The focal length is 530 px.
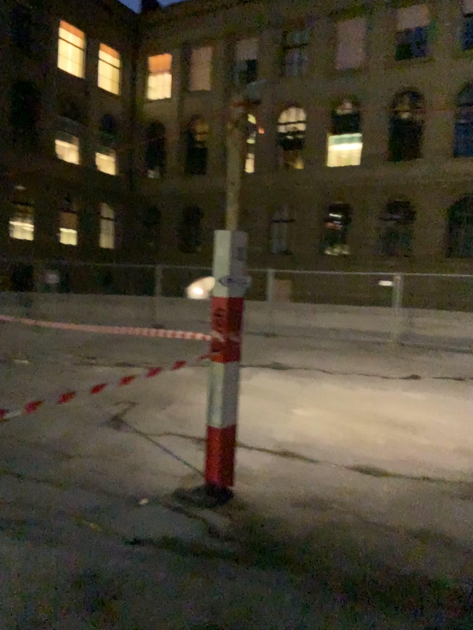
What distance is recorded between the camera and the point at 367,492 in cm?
417

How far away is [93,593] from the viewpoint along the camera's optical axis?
269 cm

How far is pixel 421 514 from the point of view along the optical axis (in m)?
3.82

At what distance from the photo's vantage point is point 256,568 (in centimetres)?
299

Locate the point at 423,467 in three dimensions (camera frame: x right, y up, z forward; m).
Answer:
(1.63, -1.39, 4.58)

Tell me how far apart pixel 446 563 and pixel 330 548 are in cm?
68

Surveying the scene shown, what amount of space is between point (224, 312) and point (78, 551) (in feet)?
6.10

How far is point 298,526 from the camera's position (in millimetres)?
3598

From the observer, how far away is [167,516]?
3.55 meters

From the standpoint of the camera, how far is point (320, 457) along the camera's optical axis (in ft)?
15.7

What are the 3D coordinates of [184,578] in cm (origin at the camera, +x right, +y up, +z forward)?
(-28, -147, 286)

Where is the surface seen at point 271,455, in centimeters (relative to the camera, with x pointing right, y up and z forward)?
(32, -134, 481)

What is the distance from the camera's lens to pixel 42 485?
4082 mm

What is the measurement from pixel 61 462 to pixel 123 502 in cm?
106

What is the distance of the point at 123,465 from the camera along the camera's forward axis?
4543mm
